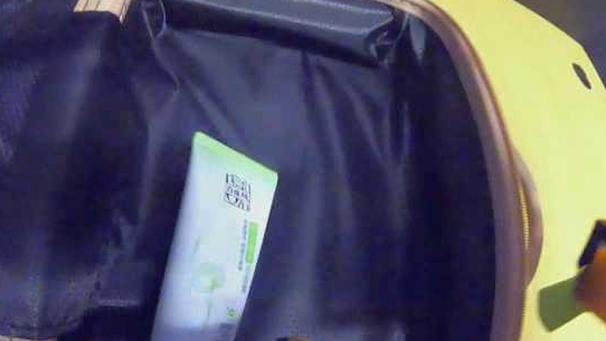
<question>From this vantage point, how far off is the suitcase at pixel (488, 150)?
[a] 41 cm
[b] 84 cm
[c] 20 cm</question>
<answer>c</answer>
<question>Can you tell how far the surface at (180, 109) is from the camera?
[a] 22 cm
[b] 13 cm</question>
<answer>a</answer>
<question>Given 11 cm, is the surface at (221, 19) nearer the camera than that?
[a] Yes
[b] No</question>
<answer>b</answer>
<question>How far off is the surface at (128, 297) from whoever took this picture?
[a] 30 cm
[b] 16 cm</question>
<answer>b</answer>
